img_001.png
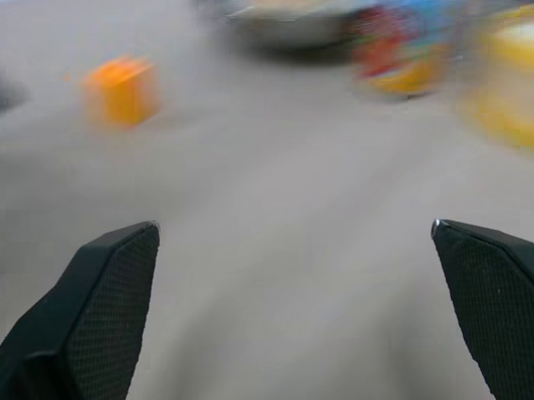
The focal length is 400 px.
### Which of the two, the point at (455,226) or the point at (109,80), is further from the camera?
the point at (109,80)

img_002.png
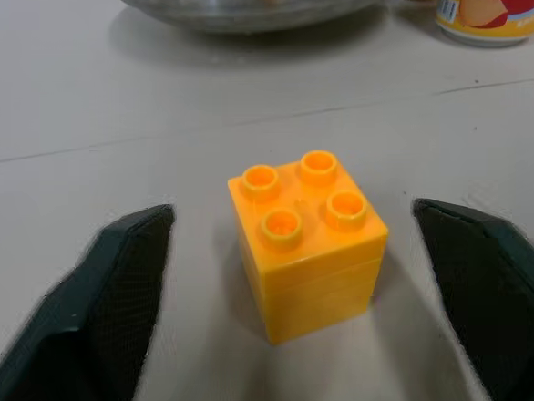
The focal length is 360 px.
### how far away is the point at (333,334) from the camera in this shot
11 centimetres

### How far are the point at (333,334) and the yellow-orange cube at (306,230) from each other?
4 centimetres

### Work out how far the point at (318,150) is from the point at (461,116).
8 centimetres

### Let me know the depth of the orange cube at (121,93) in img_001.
27 centimetres

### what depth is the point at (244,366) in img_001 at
14 centimetres

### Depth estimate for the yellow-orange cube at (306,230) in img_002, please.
9 centimetres

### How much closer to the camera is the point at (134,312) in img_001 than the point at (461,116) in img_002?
10 centimetres

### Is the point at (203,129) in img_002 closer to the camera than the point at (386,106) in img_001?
yep

